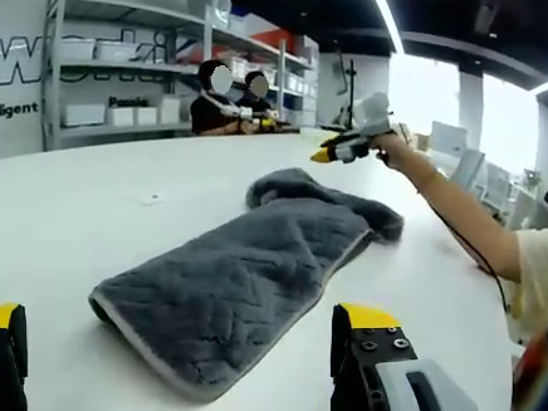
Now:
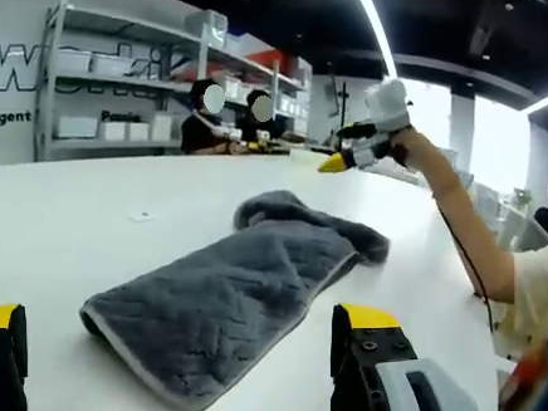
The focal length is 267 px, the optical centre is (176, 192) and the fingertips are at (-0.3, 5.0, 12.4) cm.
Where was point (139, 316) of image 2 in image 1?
[149, 302]
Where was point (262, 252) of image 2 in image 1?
[275, 231]
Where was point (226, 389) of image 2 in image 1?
[241, 375]
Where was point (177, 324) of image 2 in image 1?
[189, 310]
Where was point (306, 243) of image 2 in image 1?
[319, 221]
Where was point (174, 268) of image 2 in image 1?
[185, 250]
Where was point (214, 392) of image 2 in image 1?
[228, 379]
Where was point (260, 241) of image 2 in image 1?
[273, 221]
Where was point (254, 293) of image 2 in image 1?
[269, 274]
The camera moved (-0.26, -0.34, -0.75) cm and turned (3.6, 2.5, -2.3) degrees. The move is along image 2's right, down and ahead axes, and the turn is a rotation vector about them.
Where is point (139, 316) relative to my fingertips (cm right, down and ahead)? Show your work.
Match in image 1: (149, 302)
Lens distortion: too large to triangulate
Estimated depth ≈ 16.1 cm
Right of the camera ≈ -2.5 cm
Down from the camera ≈ 8.2 cm
Offset = (right, down, depth) - fingertips = (-2.5, 8.2, 16.1) - (-0.3, 5.0, 12.4) = (-2.2, 3.2, 3.7) cm
Between the fingers? no
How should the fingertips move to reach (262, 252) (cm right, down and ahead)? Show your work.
Match in image 1: (275, 231)
Lens distortion: small
With the camera's turn undone = (275, 231) rotated by (-3.6, -2.5, 2.3) degrees = (261, 251)
Disparity in x = 261 - 262 = -1 px, too small to triangulate
Estimated depth ≈ 26.0 cm
Right of the camera ≈ 8.8 cm
Down from the camera ≈ 6.2 cm
Offset = (right, down, depth) - fingertips = (8.8, 6.2, 26.0) - (-0.3, 5.0, 12.4) = (9.1, 1.2, 13.6) cm
Between the fingers? no
